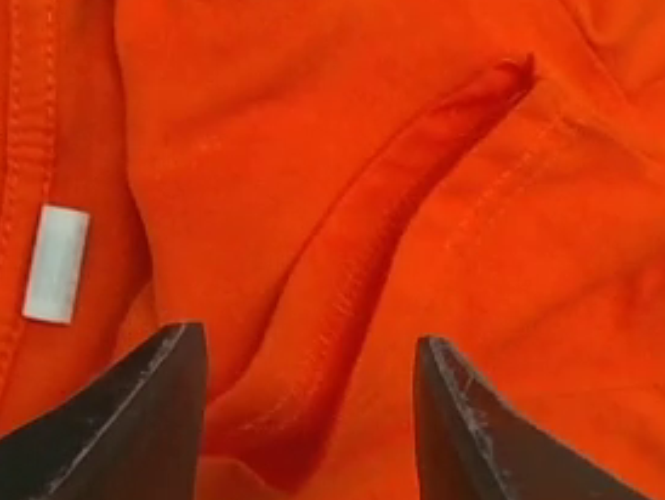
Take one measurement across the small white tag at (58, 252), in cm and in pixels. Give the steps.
Physical span ≈ 2.5 cm
Edge pixels: (45, 322), (66, 210)
Apparent span = √((66 - 45)² + (322 - 210)²) = 114 px
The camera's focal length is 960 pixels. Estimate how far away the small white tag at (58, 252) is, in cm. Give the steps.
Distance from the camera = focal length × physical span / apparent span = 960 × 2.5 / 114 = 21.1 cm
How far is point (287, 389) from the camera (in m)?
0.212
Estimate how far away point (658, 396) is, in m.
0.269
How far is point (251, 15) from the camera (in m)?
0.230
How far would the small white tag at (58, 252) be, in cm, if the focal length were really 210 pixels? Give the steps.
Distance from the camera = focal length × physical span / apparent span = 210 × 2.5 / 114 = 4.6 cm
